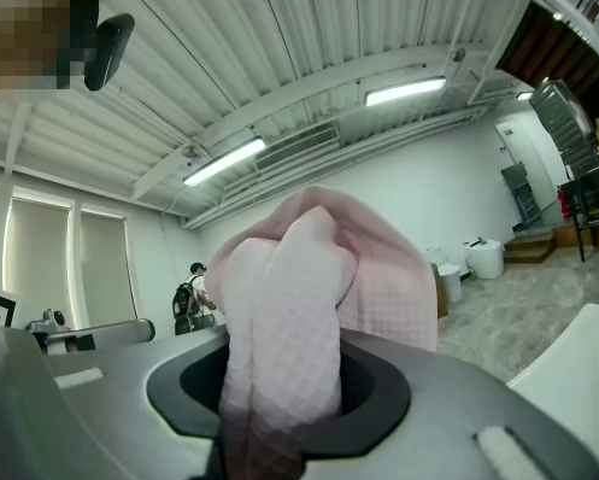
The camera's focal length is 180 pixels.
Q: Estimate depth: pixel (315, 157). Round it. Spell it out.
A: Eight feet
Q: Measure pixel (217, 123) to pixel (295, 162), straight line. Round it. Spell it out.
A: Four feet
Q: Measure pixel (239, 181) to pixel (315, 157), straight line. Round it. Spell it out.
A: Four feet
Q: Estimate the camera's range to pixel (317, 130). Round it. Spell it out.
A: Eight feet
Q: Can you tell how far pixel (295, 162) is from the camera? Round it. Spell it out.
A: Eight feet
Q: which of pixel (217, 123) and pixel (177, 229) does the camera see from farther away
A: Pixel (177, 229)
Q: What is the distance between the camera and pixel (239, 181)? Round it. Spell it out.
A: Nine feet
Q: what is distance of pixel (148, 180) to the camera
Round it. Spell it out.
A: Six feet
